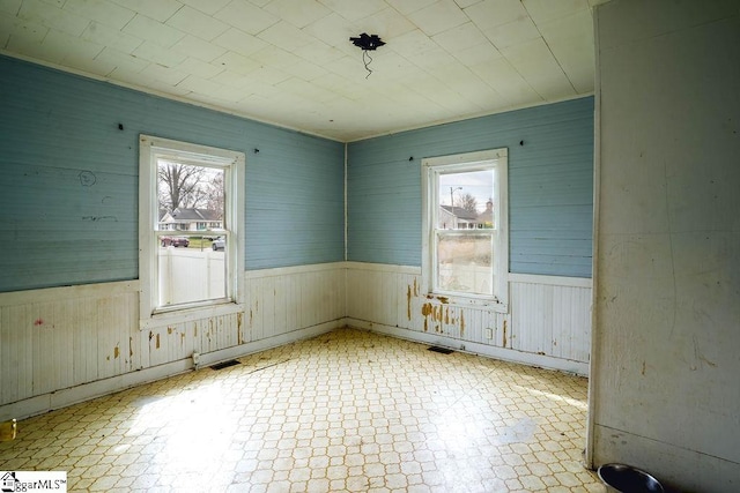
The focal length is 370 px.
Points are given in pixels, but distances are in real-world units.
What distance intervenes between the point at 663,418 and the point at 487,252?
8.27 feet

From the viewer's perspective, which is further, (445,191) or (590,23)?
(445,191)

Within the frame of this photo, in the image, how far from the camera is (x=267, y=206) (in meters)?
4.57

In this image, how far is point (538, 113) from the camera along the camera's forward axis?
3982mm

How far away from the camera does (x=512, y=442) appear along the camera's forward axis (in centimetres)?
258

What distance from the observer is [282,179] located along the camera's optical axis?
4742 mm

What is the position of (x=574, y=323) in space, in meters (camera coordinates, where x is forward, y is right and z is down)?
(3.80, 2.08, 0.79)

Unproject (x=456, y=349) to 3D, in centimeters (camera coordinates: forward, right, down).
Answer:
(457, 105, 126)

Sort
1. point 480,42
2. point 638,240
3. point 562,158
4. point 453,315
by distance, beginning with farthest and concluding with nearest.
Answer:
1. point 453,315
2. point 562,158
3. point 480,42
4. point 638,240

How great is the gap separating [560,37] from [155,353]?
14.3 feet

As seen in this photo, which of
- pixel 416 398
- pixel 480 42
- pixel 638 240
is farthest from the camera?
pixel 416 398

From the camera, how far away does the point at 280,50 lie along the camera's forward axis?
278 cm

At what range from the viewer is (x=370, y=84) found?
3461 millimetres

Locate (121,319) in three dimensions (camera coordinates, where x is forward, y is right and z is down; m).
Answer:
(3.41, -2.27, 0.67)

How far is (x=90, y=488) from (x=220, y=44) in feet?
9.60

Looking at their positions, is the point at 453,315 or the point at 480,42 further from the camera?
the point at 453,315

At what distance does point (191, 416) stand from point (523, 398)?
109 inches

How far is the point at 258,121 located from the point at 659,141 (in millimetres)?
3900

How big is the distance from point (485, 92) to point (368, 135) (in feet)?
6.39

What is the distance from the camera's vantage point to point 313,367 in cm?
399

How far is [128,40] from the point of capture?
264 centimetres

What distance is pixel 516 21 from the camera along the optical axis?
7.91ft

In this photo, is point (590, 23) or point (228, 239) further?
point (228, 239)
